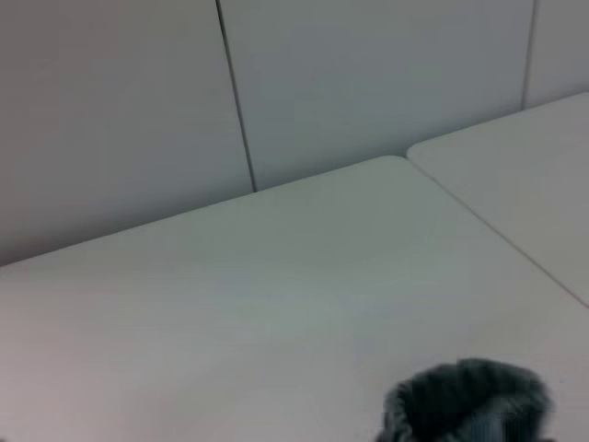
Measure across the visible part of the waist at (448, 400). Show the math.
Real size ≈ 11.6 cm
Edge pixels: (385, 400), (549, 400)
Size in pixels = 549 − 385 = 164 px
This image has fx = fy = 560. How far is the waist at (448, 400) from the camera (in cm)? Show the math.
Depth = focal length × real size / size in pixels = 560 × 11.6 / 164 = 39.6 cm
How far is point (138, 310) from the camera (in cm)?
53.0
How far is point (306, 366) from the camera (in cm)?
45.1
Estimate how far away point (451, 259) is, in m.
0.537
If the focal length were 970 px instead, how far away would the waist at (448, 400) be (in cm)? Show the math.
Depth = focal length × real size / size in pixels = 970 × 11.6 / 164 = 68.6 cm
